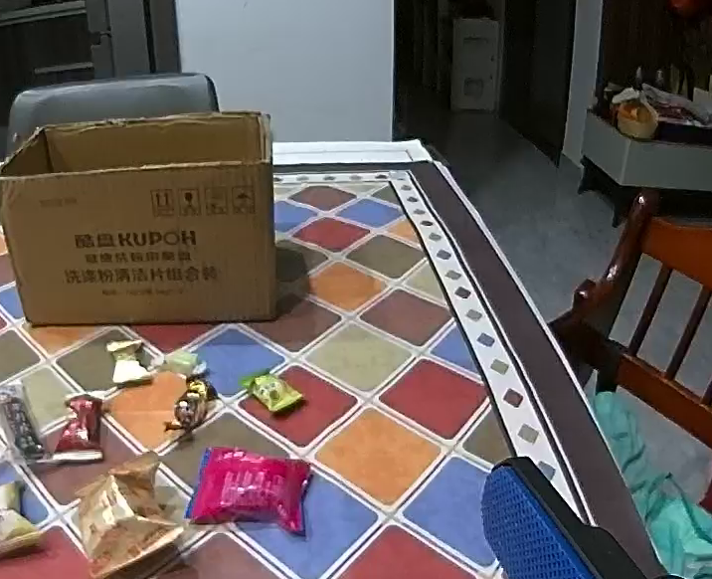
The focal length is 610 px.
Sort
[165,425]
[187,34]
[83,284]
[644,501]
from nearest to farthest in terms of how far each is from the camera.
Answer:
[165,425] → [83,284] → [644,501] → [187,34]

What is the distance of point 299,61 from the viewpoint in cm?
160.5

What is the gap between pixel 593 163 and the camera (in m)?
2.628

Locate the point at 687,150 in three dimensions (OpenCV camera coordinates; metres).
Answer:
(1.429, -0.558, 2.282)

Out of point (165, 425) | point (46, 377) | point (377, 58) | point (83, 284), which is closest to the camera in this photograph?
point (165, 425)

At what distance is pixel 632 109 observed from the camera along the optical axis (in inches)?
88.56

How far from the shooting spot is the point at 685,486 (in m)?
1.300

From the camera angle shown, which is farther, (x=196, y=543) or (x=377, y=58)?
(x=377, y=58)

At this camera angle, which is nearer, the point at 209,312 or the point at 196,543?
the point at 196,543

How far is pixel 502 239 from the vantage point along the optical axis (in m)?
2.305

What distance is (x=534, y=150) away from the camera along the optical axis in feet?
10.541

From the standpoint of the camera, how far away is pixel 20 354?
18.75 inches

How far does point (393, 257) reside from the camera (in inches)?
25.60

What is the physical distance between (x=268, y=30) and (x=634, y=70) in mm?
1801

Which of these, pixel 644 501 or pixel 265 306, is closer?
pixel 265 306

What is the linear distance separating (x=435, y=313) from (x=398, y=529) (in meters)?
0.243

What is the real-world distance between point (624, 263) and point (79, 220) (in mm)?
574

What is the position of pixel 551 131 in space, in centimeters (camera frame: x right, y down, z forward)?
(107.0, -82.0, 310.5)

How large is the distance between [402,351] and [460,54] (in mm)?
3479

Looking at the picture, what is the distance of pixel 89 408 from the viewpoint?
410 mm

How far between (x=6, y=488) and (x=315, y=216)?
0.486 metres

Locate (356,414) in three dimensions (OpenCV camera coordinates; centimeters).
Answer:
(0.2, 9.2, 44.8)

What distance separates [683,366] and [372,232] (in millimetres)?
1439
